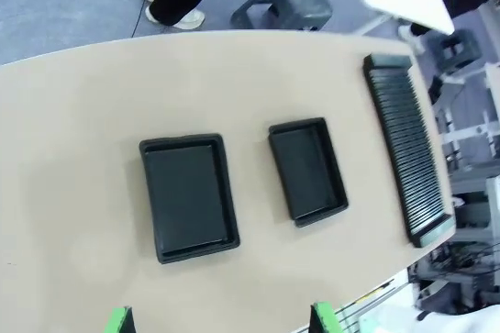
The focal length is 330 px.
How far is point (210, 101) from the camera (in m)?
0.56
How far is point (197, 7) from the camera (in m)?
1.48
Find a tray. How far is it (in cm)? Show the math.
Pixel: (186, 169)
Edges: (180, 137), (199, 255)
Size in the image = sqrt((199 - 180)**2 + (255 - 137)**2) = 120 px
Real size ~ 18.8 cm
Depth = focal length * real size / size in the image = 330 * 18.8 / 120 = 51.7 cm
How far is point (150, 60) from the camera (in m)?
0.52
